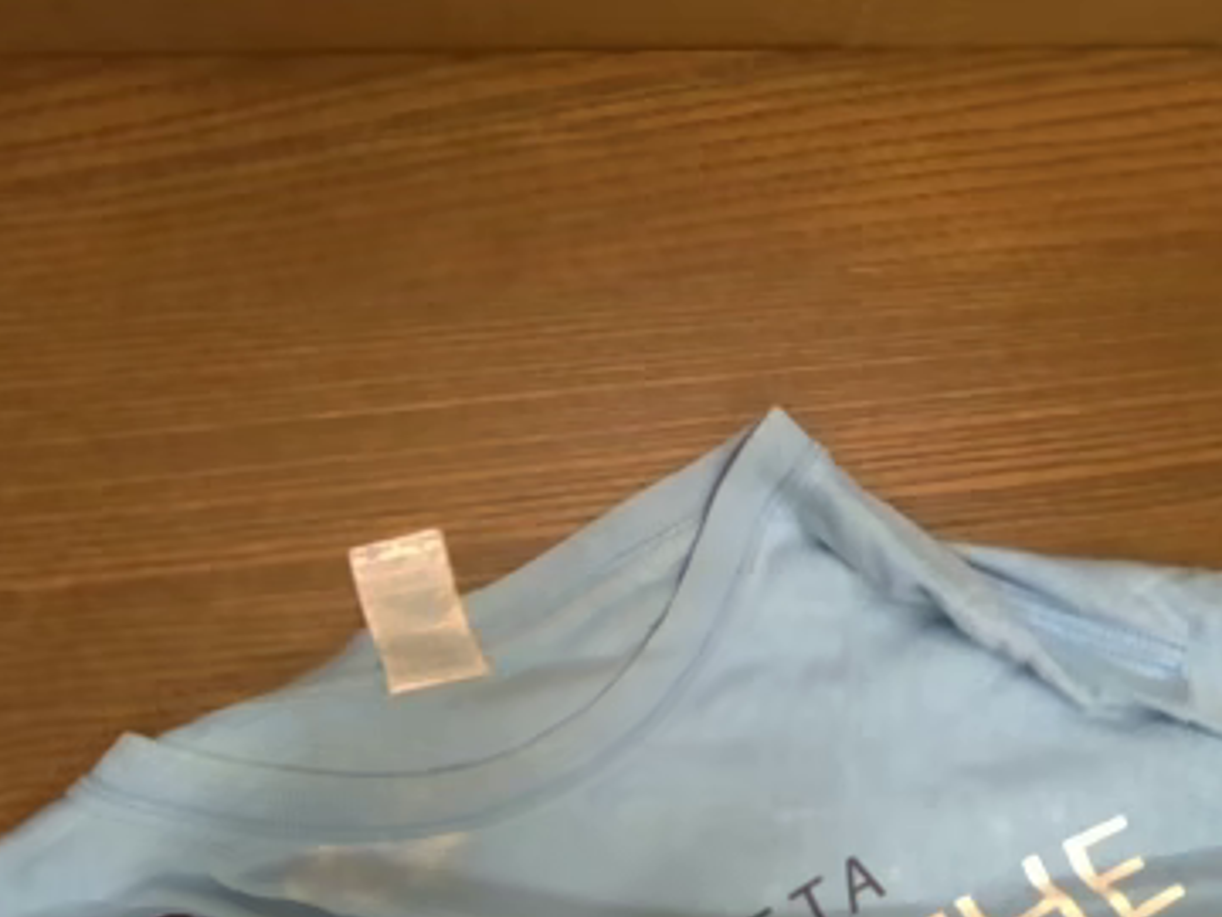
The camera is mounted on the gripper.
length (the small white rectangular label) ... 0.043 m
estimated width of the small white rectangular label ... 0.026 m
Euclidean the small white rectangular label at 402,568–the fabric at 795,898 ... 0.149 m
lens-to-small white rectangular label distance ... 0.320 m
